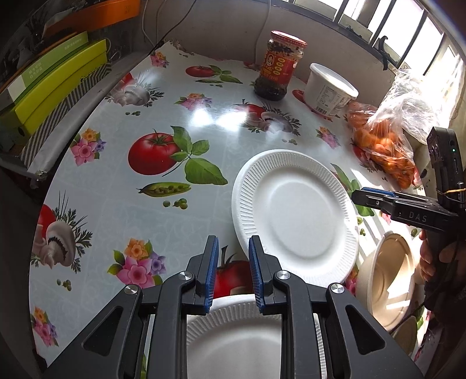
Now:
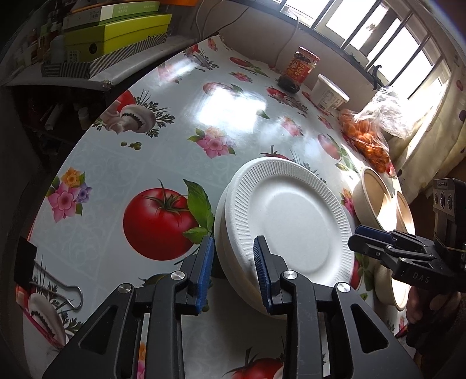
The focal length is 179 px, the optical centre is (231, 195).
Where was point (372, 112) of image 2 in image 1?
[391, 110]
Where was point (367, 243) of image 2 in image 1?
moved
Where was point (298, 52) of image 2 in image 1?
[271, 40]
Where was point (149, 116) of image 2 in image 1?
[70, 237]
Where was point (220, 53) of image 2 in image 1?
[172, 67]
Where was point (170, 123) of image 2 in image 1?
[88, 246]
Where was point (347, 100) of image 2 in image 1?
[355, 96]
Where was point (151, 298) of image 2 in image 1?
on the gripper
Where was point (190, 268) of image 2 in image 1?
on the gripper
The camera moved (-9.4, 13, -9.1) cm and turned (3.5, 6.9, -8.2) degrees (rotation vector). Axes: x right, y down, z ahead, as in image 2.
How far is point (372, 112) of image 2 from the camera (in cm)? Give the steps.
Same point in image 1: (391, 110)
Lens distortion: too large to triangulate
Estimated depth ≈ 35.8 cm
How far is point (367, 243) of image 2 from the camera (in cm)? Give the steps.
Same point in image 1: it moved, so can't triangulate
Estimated depth ≈ 14.3 cm
